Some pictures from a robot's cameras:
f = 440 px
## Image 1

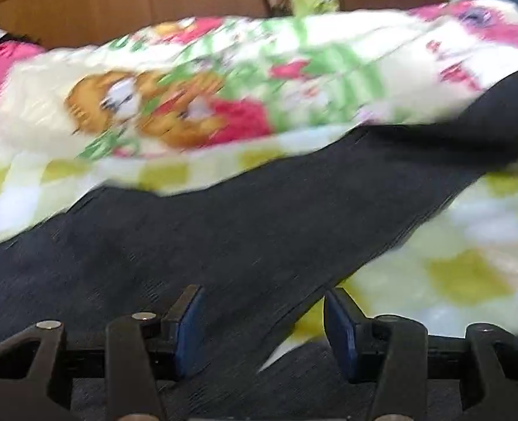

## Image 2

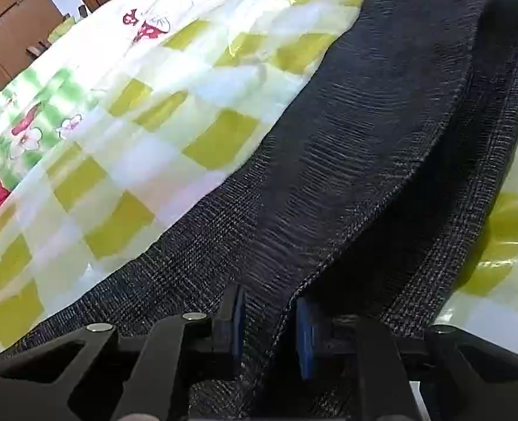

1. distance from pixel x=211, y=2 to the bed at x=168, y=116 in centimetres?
28.6 cm
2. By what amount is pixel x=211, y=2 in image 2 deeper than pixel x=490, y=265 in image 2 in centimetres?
43.0 cm
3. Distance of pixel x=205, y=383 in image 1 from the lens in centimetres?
22.0 cm
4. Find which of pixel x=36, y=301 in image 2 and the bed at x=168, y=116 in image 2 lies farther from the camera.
the bed at x=168, y=116 in image 2
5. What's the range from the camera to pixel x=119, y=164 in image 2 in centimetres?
39.7 cm
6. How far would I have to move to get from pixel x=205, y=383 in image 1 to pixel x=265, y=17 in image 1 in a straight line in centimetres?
216.2 cm
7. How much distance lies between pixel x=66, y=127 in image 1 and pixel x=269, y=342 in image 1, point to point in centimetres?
55.9 cm
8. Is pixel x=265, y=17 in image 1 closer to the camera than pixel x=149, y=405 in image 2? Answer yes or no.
no
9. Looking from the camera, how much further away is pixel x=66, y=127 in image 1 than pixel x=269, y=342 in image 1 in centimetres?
41.3 cm
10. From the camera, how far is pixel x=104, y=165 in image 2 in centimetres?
40.9 cm
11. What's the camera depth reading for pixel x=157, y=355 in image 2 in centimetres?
8.4 cm
